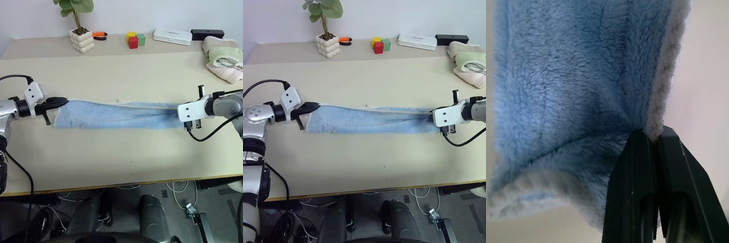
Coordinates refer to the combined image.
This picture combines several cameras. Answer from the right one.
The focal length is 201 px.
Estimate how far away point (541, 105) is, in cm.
8.8
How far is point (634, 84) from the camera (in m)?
0.10
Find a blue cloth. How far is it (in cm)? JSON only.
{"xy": [570, 86], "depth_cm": 9.2}
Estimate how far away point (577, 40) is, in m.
0.09
